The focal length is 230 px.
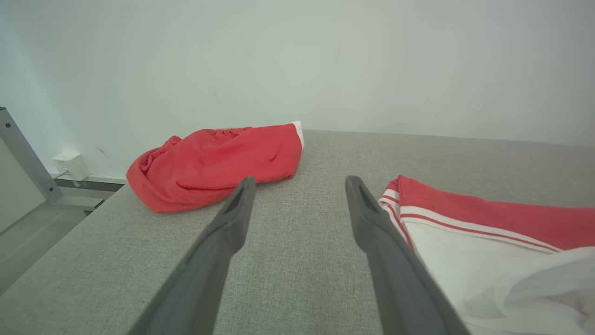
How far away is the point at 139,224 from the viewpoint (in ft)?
0.83

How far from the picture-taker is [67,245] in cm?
23.5

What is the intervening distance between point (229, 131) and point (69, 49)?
643 mm

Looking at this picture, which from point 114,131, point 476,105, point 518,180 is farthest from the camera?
point 114,131

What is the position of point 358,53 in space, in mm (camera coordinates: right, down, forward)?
(139, -289, 517)

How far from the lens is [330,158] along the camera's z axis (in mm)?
339

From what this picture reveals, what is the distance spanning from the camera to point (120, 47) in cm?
57.1

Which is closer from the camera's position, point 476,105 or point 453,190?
point 453,190

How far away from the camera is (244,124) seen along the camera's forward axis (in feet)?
2.10

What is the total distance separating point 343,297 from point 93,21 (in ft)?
2.76

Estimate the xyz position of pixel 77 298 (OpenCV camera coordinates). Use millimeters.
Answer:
(-192, 105, 183)

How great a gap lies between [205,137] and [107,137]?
63.5cm

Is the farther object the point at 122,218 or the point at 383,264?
the point at 122,218

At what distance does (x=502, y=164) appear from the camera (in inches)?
12.67

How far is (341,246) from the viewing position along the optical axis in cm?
21.3

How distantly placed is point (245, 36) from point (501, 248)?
0.61 meters

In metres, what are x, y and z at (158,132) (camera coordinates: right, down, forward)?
(-0.436, -0.141, 0.689)

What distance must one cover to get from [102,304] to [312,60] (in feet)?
1.85

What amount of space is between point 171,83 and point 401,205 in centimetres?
65.5

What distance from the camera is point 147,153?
318 mm

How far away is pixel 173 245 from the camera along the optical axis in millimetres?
224

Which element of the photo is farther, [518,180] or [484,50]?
[484,50]

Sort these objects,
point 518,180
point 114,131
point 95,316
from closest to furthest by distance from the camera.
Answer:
point 95,316 < point 518,180 < point 114,131
